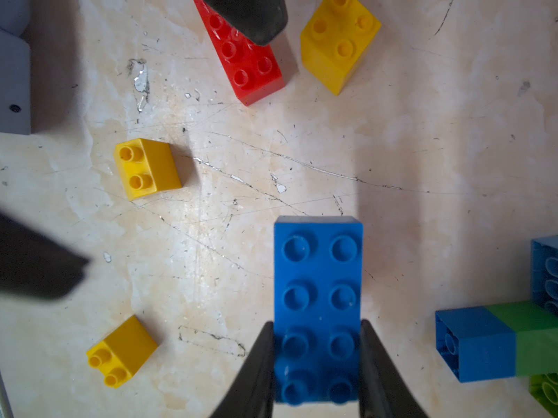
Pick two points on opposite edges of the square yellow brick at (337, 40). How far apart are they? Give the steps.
Real size: about 3.2 cm
Opposite edges: (308, 21), (361, 56)
Apparent size = sqrt((361 - 308)^2 + (56 - 21)^2) = 64 px
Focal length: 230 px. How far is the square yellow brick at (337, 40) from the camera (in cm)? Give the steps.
Depth = focal length * real size / apparent size = 230 * 3.2 / 64 = 11.5 cm
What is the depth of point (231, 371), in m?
0.19
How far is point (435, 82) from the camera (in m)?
0.17
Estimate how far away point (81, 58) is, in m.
0.16
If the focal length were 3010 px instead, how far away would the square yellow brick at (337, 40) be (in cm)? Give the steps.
Depth = focal length * real size / apparent size = 3010 * 3.2 / 64 = 150.5 cm
